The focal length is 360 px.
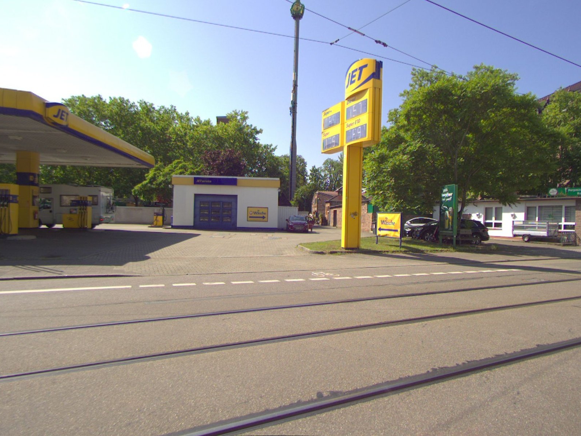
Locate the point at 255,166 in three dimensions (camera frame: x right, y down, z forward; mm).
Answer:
(-5323, -7405, 53185)

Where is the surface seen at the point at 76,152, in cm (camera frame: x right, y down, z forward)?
(-1405, -414, 2304)

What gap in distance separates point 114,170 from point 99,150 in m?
37.3

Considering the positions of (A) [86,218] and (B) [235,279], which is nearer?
(B) [235,279]

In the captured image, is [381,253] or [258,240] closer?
[381,253]

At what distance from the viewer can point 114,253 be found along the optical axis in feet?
40.2

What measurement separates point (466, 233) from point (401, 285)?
15.5 meters

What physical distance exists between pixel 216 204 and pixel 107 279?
23514 mm

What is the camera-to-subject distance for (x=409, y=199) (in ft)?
65.4

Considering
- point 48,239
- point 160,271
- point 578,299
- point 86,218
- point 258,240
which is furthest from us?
point 86,218

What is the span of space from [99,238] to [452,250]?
55.2ft

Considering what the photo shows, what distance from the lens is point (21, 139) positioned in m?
18.9

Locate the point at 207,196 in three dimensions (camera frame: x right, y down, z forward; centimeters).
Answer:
(-737, -186, 3129)

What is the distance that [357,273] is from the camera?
1032 centimetres

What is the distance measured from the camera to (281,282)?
8.35 meters

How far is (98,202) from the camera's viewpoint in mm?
23930

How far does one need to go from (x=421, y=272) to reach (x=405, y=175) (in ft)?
34.6

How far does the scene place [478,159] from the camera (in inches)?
846

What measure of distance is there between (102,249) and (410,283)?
35.5 ft

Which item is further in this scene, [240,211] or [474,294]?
[240,211]

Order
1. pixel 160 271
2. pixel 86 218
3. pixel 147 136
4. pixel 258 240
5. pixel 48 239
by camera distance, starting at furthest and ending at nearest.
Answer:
1. pixel 147 136
2. pixel 86 218
3. pixel 258 240
4. pixel 48 239
5. pixel 160 271

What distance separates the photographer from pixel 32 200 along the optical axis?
21.9 meters

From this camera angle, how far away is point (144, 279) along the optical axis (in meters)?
8.20
